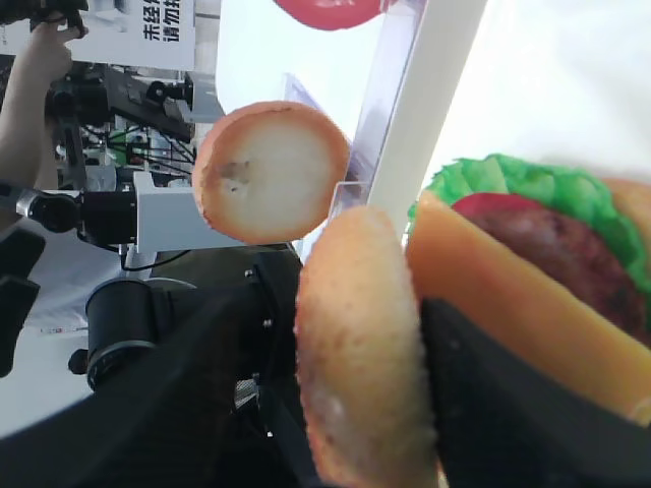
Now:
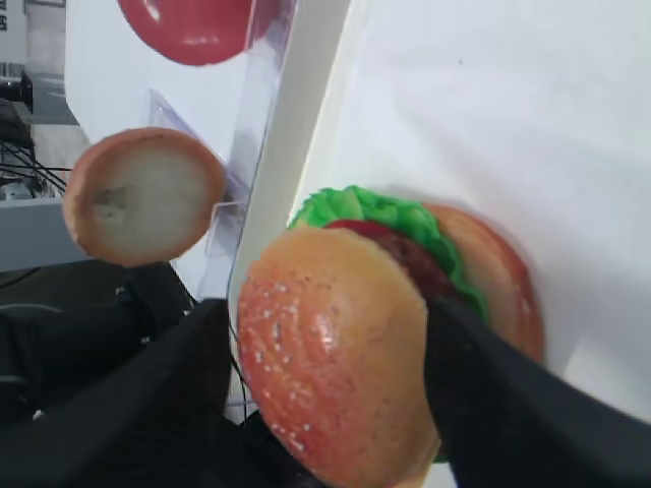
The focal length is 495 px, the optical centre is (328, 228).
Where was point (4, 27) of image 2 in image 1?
[177, 39]
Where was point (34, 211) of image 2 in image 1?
[184, 198]
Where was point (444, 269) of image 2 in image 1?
[619, 257]
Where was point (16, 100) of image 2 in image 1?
[179, 98]
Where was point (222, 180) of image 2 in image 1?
[346, 159]
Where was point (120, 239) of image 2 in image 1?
[243, 215]
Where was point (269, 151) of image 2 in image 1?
[398, 122]
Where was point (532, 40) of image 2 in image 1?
out of view
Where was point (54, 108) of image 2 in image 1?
[209, 106]
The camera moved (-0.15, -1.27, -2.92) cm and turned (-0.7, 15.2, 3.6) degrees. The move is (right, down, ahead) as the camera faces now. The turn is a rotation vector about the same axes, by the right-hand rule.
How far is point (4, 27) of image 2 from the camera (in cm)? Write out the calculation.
In image 1: (177, 39)
Lens distortion: small
Without the rotation = (177, 39) rotated by (0.7, -15.2, -3.6) degrees = (1, 22)
Parallax in y = 22 - 27 = -5 px, too small to triangulate
Estimated depth: about 220.6 cm
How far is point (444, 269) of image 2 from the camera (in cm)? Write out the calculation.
In image 1: (619, 257)
Lens distortion: small
Without the rotation = (619, 257) rotated by (0.7, -15.2, -3.6) degrees = (464, 236)
Parallax in y = 236 - 269 = -33 px
Pixels from centre = 236 - 228 = 8 px
Depth = (focal length * move down - pixels from centre * move ahead) / parallax = (495 * (-1.27) - 8 * (-2.92)) / (-33) = (-628.65 - (-23.36)) / (-33) = -605.29 / (-33) = 18.3 cm
